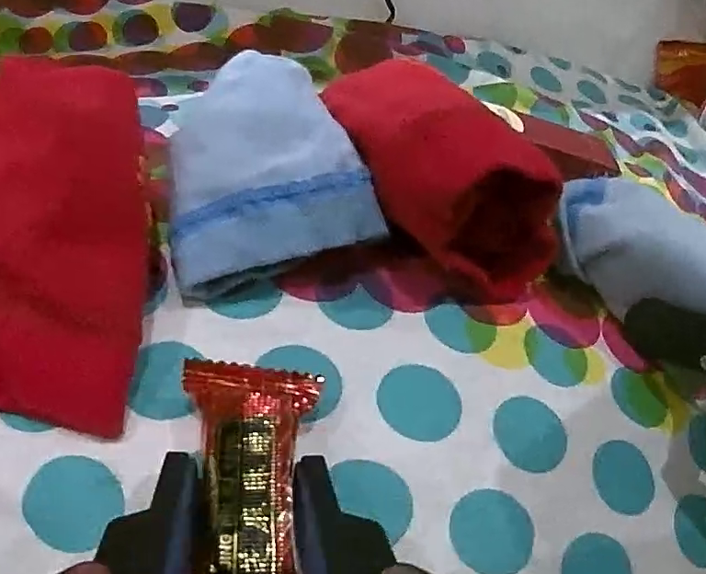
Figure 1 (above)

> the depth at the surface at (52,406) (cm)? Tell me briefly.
I'd estimate 11.9 centimeters.
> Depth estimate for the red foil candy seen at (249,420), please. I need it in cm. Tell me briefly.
The camera is 11.8 centimeters from the red foil candy seen at (249,420).
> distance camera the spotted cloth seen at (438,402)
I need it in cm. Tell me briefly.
15.3 centimeters or so.
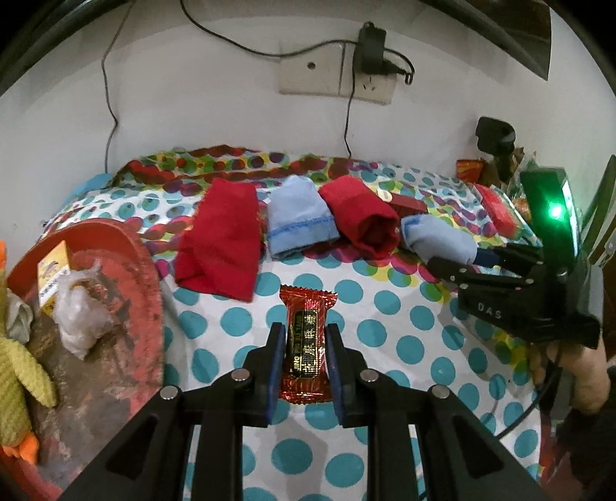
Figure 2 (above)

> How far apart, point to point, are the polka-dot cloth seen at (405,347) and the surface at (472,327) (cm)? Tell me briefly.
I'd say 7.8 centimeters.
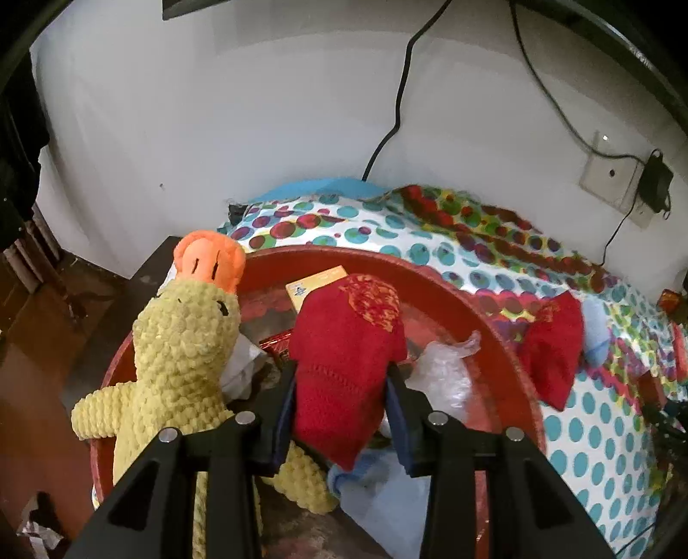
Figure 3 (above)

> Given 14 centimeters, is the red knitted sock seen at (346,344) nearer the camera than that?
Yes
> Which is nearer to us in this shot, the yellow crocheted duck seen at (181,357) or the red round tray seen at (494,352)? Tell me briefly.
The yellow crocheted duck is nearer the lens.
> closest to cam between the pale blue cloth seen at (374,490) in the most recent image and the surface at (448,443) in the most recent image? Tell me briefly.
The nearer one is the surface at (448,443) in the most recent image.
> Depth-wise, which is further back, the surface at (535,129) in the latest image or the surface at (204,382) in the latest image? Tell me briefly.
Probably the surface at (535,129) in the latest image.
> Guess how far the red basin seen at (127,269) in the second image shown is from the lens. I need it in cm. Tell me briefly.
Around 18.5 centimeters.
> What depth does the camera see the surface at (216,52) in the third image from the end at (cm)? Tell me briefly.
Roughly 27.4 centimeters.
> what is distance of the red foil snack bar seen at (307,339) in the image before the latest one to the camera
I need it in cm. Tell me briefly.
Approximately 10.4 centimeters.
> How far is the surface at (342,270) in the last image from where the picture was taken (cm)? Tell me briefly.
The camera is 22.0 centimeters from the surface at (342,270) in the last image.
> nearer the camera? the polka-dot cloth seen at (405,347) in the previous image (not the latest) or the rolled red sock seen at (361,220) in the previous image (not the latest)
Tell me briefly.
The polka-dot cloth is nearer.
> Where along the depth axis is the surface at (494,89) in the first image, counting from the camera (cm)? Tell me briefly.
Approximately 28.4 centimeters.
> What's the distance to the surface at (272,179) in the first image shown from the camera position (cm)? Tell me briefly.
I'd estimate 15.4 centimeters.
